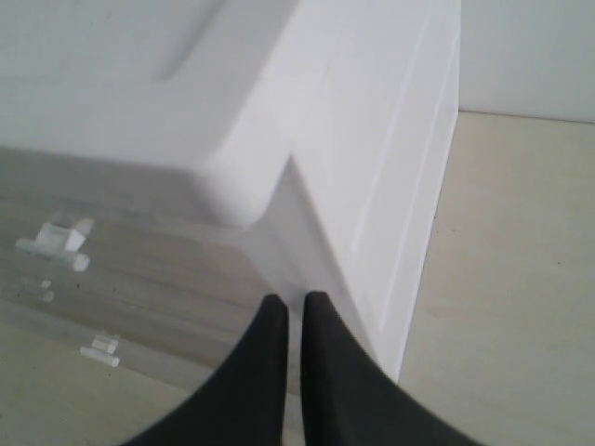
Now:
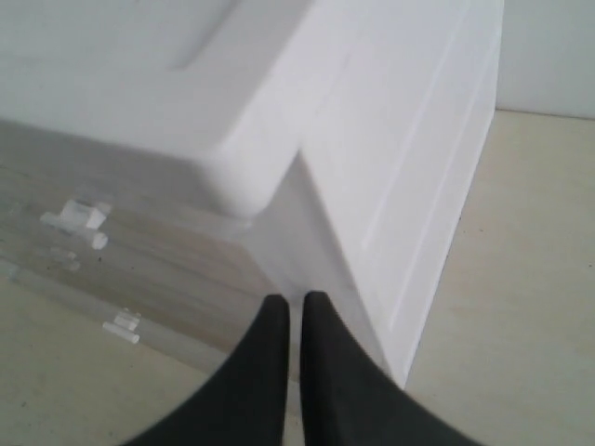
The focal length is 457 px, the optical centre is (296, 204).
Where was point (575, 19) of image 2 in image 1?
[532, 21]
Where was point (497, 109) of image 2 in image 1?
[461, 110]
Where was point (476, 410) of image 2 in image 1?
[460, 410]
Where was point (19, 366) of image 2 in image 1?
out of view
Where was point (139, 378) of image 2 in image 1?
[121, 402]
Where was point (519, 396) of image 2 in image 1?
[501, 393]
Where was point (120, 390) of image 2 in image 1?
[101, 416]
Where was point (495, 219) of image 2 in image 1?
[468, 219]
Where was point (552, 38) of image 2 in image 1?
[511, 40]
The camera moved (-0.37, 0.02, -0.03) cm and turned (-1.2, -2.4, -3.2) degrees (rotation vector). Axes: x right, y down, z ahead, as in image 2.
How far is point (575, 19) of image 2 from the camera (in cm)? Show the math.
Match in image 1: (532, 21)
Lens distortion: small
With the camera's turn undone = (532, 21) rotated by (1.2, 2.4, 3.2) degrees = (569, 20)
Shift in x = 569 - 575 = -6 px, too small to triangulate
Depth by eye ~ 28.2 cm
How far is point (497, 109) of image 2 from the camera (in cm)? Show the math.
Match in image 1: (461, 110)
Lens distortion: small
With the camera's turn undone = (461, 110) rotated by (1.2, 2.4, 3.2) degrees = (489, 108)
Shift in x = 489 - 497 = -8 px, too small to triangulate
Depth by eye ~ 36.6 cm
